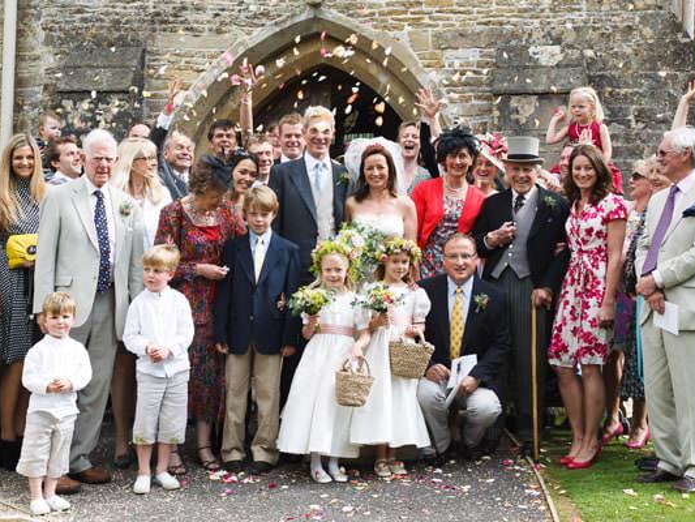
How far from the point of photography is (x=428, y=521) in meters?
4.72

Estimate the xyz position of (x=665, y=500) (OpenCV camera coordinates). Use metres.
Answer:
(1.65, 1.25, 4.99)

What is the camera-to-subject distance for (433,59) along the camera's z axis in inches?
420

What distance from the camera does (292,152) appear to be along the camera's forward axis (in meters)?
6.66

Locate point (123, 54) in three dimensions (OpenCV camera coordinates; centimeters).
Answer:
(-258, -238, 1077)

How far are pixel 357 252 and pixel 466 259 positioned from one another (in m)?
0.75

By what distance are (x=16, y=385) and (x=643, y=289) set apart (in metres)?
3.65

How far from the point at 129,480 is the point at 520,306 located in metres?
2.69

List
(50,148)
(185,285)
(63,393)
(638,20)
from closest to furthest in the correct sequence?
1. (63,393)
2. (185,285)
3. (50,148)
4. (638,20)

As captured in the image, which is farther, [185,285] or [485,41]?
[485,41]

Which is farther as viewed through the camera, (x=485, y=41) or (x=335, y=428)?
(x=485, y=41)

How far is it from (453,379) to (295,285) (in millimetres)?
1156

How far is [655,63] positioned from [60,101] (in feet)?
21.6

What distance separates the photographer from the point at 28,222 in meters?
5.63

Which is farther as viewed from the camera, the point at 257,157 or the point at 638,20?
the point at 638,20

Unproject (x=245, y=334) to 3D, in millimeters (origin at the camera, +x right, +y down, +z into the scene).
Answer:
(-616, 446, 5698)

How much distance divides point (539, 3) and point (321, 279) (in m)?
6.14

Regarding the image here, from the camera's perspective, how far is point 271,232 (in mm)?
5880

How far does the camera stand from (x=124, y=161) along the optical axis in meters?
5.98

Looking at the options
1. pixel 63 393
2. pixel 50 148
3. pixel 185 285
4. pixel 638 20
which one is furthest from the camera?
pixel 638 20

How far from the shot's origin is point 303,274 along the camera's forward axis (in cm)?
588

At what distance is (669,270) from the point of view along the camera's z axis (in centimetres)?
520

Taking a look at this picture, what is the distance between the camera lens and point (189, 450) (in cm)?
610
